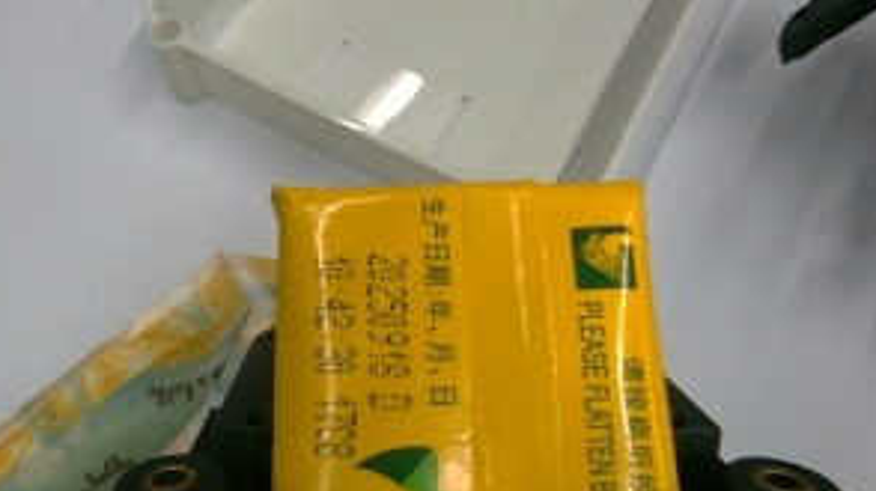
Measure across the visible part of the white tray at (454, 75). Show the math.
Actual span ≈ 23.5 cm
Edge pixels: (171, 77), (686, 77)
Span in pixels = 686 − 171 = 515 px
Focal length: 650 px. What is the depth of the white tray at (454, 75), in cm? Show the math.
Distance from the camera = focal length × actual span / span in pixels = 650 × 23.5 / 515 = 29.7 cm
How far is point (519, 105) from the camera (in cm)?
29.7
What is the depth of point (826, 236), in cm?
27.2
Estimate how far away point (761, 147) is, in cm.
28.6
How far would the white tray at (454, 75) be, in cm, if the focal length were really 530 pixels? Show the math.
Distance from the camera = focal length × actual span / span in pixels = 530 × 23.5 / 515 = 24.2 cm
